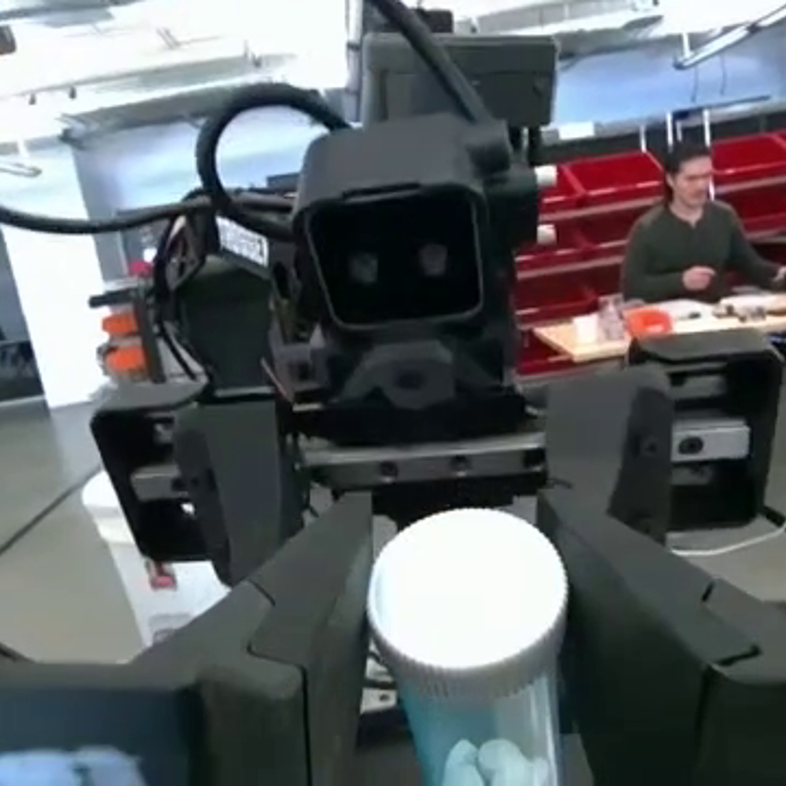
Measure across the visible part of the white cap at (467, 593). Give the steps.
Physical size ≈ 2.6 cm
Edge pixels: (467, 509), (467, 697)
Size in the image = 697 - 509 = 188 px
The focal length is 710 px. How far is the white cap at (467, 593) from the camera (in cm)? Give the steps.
Distance from the camera = focal length × physical size / size in the image = 710 × 2.6 / 188 = 9.8 cm
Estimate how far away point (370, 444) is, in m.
0.202
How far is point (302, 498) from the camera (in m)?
0.183
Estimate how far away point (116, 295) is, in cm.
248.8
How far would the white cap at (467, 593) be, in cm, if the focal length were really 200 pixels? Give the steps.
Distance from the camera = focal length × physical size / size in the image = 200 × 2.6 / 188 = 2.8 cm
